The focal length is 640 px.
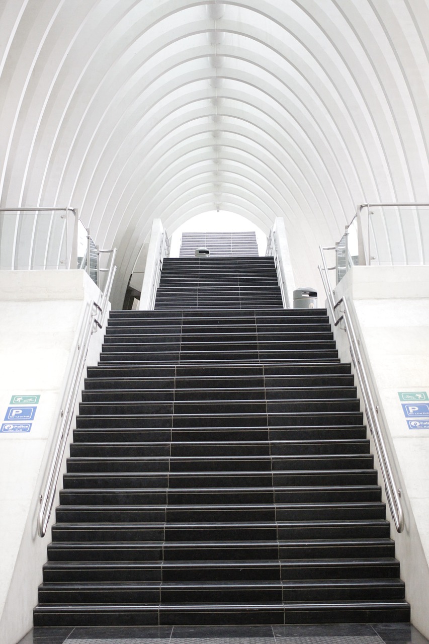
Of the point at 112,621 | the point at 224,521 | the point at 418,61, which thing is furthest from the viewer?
the point at 418,61

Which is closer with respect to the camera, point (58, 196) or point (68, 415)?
point (68, 415)

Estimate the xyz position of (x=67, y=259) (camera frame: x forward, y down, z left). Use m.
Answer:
(9.35, -0.91, 2.15)

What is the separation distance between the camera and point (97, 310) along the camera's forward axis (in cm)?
978

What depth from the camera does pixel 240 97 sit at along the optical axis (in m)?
25.9

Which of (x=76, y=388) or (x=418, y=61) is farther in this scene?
(x=418, y=61)

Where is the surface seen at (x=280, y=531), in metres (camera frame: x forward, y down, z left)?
(6.64, 2.17, -0.68)

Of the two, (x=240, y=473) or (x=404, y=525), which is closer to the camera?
(x=404, y=525)

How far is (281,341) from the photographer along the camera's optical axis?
10.2 meters

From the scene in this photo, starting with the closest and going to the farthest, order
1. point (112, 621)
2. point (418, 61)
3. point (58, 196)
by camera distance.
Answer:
point (112, 621) < point (418, 61) < point (58, 196)

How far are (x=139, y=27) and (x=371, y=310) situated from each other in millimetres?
13275

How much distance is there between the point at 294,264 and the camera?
3594 centimetres

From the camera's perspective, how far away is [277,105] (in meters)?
25.6

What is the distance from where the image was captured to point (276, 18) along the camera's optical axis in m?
18.4

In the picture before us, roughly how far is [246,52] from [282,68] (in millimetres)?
1435

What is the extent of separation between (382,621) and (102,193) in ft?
65.9

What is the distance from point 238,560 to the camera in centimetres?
638

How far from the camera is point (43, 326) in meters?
8.46

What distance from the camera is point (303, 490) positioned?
7086 millimetres

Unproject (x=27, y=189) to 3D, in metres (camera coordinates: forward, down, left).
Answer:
(17.12, -3.54, 4.99)

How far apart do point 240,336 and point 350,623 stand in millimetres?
5529

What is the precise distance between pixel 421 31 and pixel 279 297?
6558mm

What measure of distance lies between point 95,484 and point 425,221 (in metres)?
5.88
